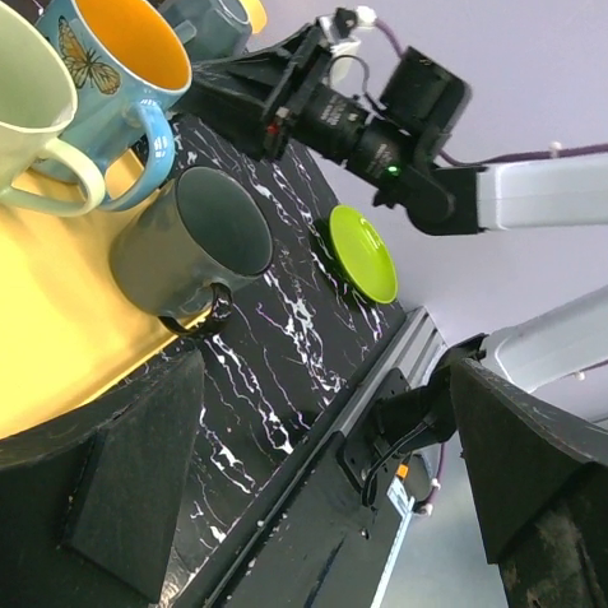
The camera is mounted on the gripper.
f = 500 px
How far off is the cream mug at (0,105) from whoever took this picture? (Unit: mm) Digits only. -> 296
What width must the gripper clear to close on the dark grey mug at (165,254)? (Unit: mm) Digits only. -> 83
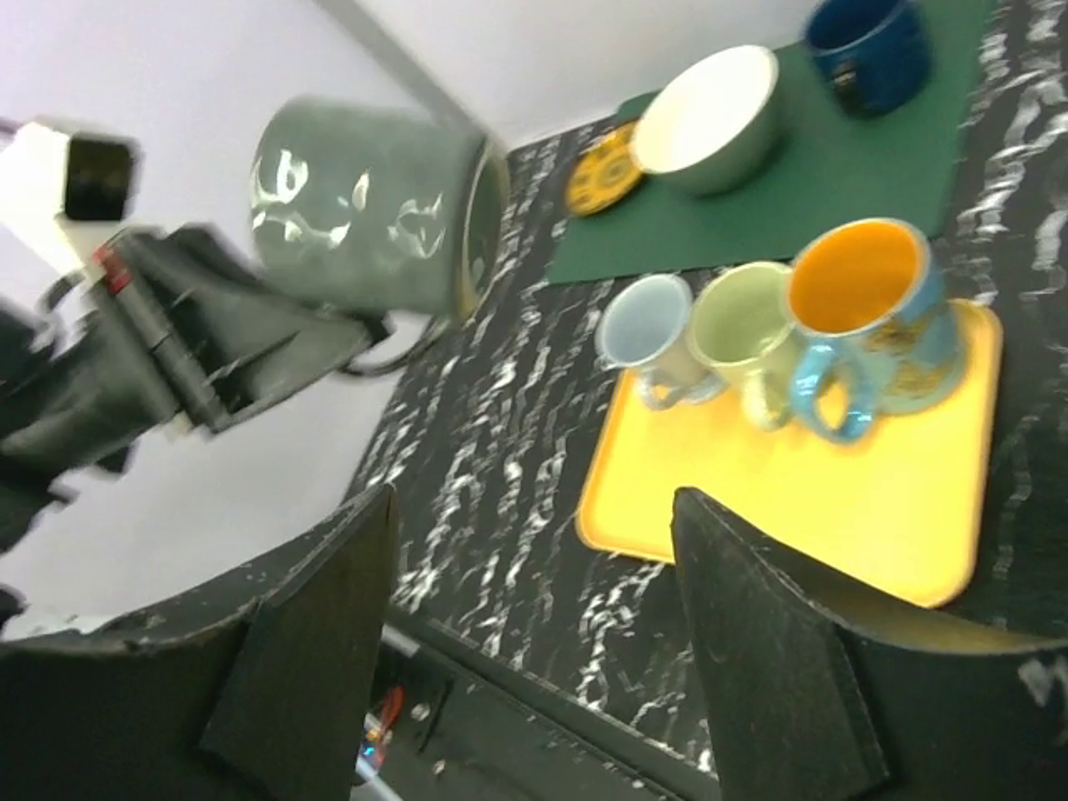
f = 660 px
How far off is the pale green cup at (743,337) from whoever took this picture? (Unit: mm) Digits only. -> 532
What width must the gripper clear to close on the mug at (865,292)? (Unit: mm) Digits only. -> 83
